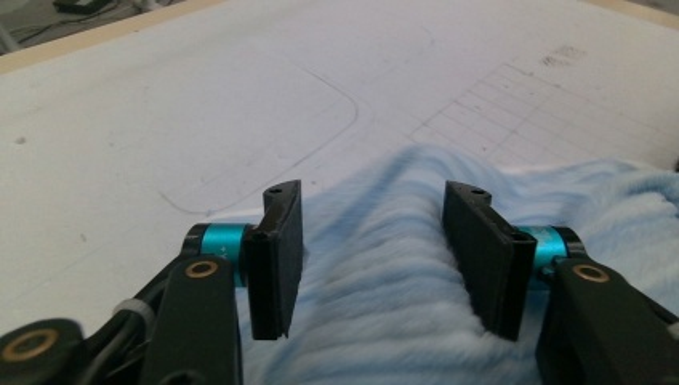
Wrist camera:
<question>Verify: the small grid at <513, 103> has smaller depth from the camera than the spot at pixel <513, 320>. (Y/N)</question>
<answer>N</answer>
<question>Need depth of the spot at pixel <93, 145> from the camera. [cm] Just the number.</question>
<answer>22.3</answer>
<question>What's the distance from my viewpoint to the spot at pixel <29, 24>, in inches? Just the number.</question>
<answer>63.3</answer>
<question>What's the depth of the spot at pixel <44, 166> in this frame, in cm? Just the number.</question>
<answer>21.0</answer>
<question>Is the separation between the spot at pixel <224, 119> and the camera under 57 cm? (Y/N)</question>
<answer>Y</answer>
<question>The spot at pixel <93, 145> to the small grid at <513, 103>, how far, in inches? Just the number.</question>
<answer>11.7</answer>
